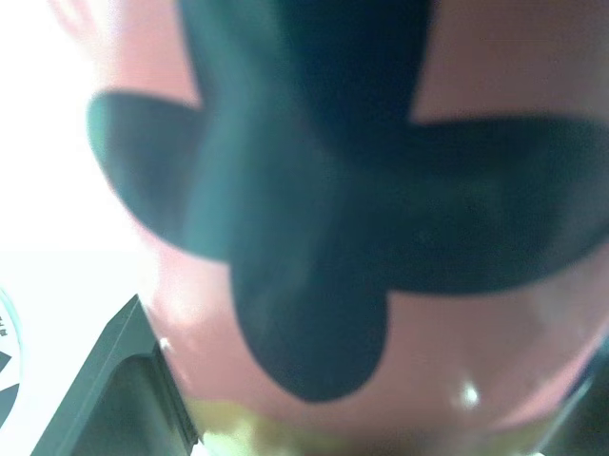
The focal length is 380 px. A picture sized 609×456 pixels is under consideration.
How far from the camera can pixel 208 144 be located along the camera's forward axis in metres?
0.065

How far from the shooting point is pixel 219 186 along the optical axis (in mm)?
67

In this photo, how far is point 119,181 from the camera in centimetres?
7.2

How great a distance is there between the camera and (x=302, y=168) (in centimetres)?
6.3

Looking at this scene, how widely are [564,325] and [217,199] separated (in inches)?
2.79

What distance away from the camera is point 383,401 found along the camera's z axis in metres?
0.076

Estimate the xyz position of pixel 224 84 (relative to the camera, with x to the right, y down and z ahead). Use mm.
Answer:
(-13, -23, 61)

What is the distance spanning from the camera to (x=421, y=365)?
7.2 cm

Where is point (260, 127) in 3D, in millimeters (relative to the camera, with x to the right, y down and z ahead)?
(-7, -17, 63)

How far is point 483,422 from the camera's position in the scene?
3.06 inches

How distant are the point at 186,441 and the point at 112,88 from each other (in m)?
0.070

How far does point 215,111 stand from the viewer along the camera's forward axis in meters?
0.063

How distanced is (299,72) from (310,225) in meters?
0.025

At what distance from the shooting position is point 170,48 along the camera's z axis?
0.061 meters

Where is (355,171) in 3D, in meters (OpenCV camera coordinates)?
(0.008, -0.009, 0.062)

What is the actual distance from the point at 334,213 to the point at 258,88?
24mm

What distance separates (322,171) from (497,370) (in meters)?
0.052

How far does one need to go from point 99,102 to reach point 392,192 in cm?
5.5
